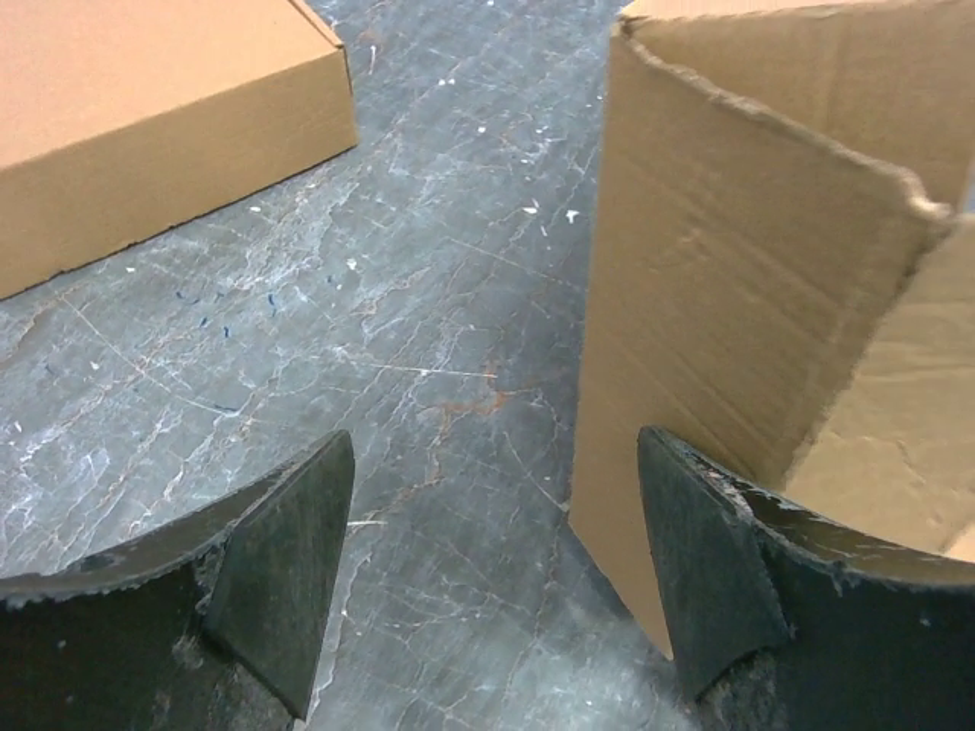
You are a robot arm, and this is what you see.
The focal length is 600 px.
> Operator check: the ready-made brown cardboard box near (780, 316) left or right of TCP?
right
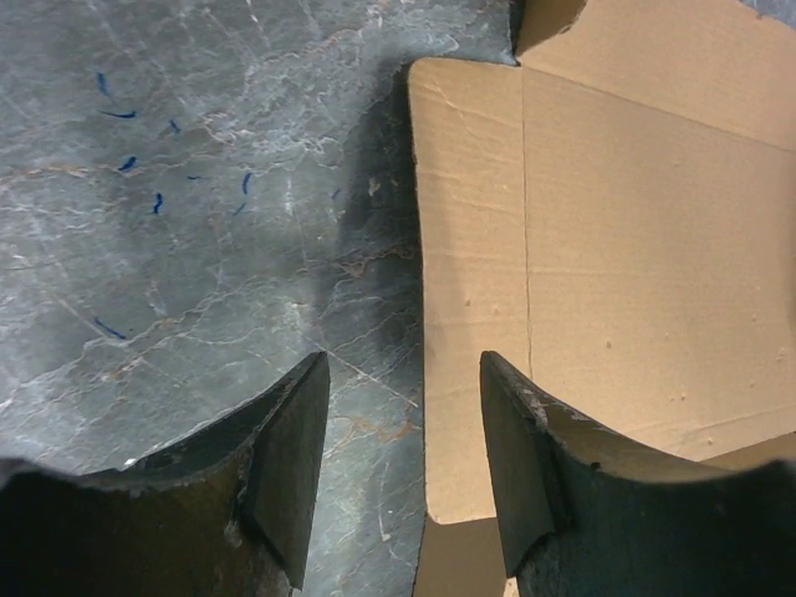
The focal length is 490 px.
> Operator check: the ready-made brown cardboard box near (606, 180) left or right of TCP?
right
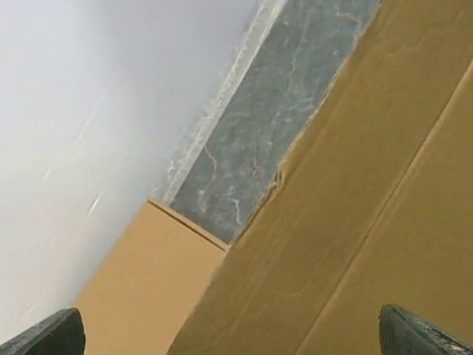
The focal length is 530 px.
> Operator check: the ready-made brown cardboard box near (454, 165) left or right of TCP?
right
